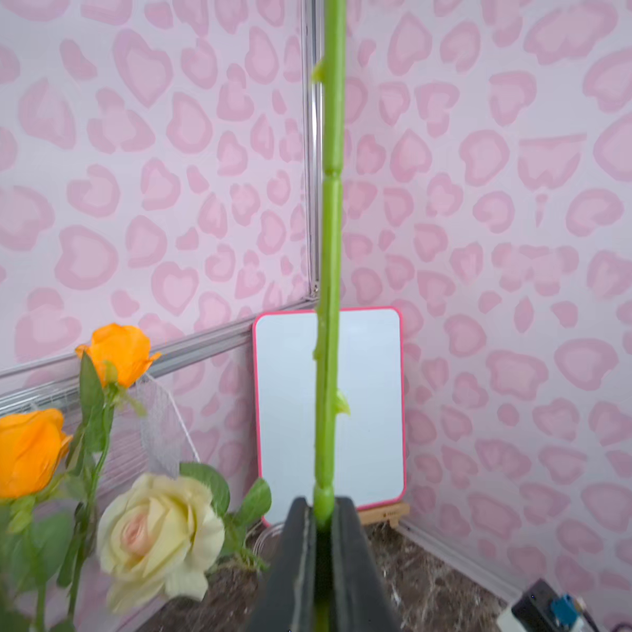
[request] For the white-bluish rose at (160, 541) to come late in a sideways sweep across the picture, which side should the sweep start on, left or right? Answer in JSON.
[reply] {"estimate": "right"}
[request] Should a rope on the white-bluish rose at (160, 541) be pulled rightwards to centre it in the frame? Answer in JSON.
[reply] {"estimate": "yes"}
